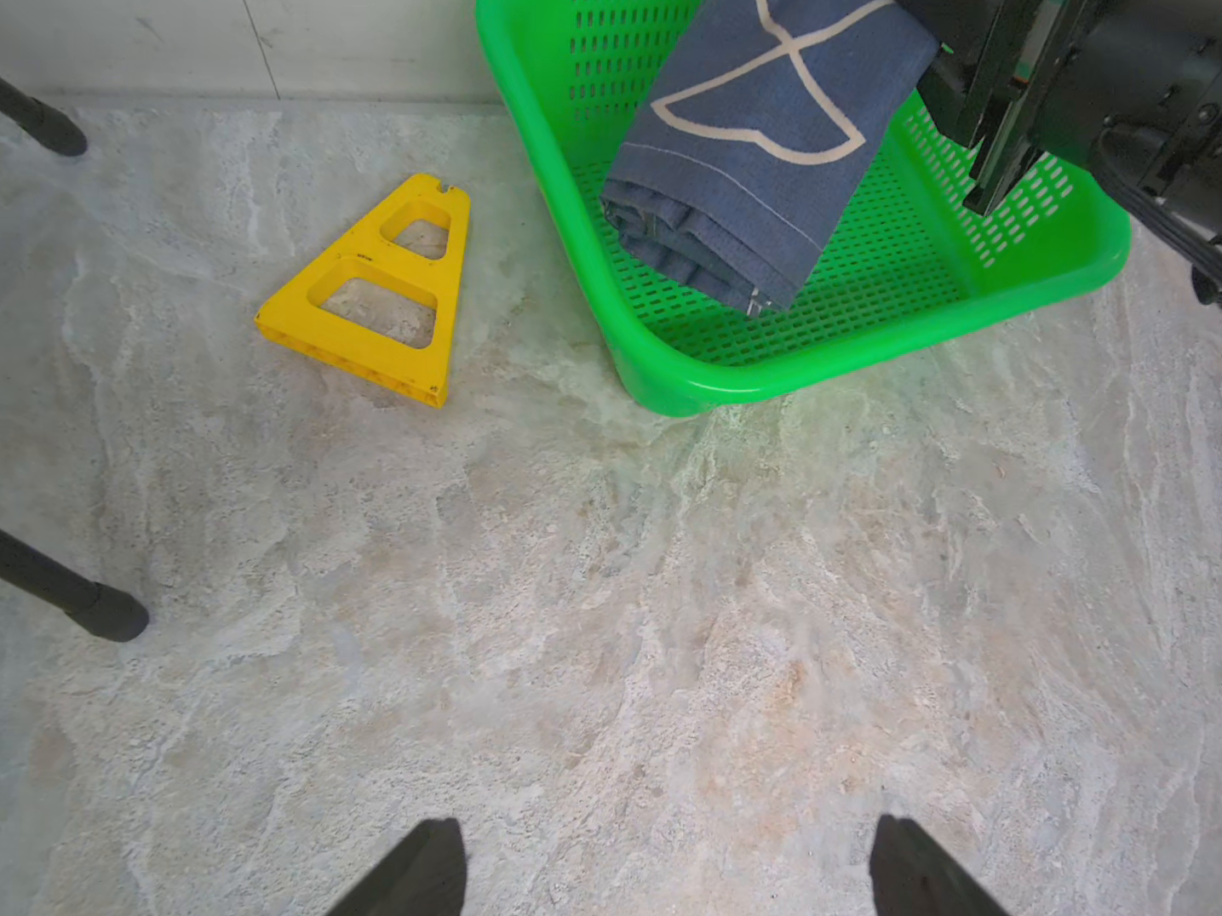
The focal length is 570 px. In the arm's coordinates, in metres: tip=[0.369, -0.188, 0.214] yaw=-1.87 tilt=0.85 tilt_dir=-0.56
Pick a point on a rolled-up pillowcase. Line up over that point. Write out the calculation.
Rolled-up pillowcase: at (761, 128)
Spot straight below the gripper: (564, 759)
Offset right in the image: about 0.050 m
Offset up in the image: about 0.225 m
Image right, in the arm's axes = (cos(yaw), sin(yaw)) = (cos(-1.87), sin(-1.87)) = (-0.295, -0.956)
Image up, in the arm's axes = (-sin(yaw), cos(yaw)) = (0.956, -0.295)
Move = offset right * image right + offset up * image up = 0.050 * (-0.295, -0.956) + 0.225 * (0.956, -0.295) = (0.200, -0.114) m
Goal = tip + move = (0.369, -0.188) + (0.200, -0.114) = (0.569, -0.302) m
Distance to move = sqrt(0.200^2 + (-0.114)^2) = 0.230 m
Lined up to begin with (within 0.02 m)? 0.230 >= 0.02, so no
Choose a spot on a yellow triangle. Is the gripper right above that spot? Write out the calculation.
Yellow triangle: at (375, 295)
Spot straight below the gripper: (564, 759)
Offset right in the image: about -0.115 m
Offset up in the image: about 0.220 m
Image right, in the arm's axes = (cos(yaw), sin(yaw)) = (cos(-1.87), sin(-1.87)) = (-0.295, -0.956)
Image up, in the arm's axes = (-sin(yaw), cos(yaw)) = (0.956, -0.295)
Move = offset right * image right + offset up * image up = -0.115 * (-0.295, -0.956) + 0.220 * (0.956, -0.295) = (0.244, 0.045) m
Goal = tip + move = (0.369, -0.188) + (0.244, 0.045) = (0.613, -0.143) m
Distance to move = sqrt(0.244^2 + 0.045^2) = 0.248 m
Lined up (within 0.02 m)? 0.248 >= 0.02, so no
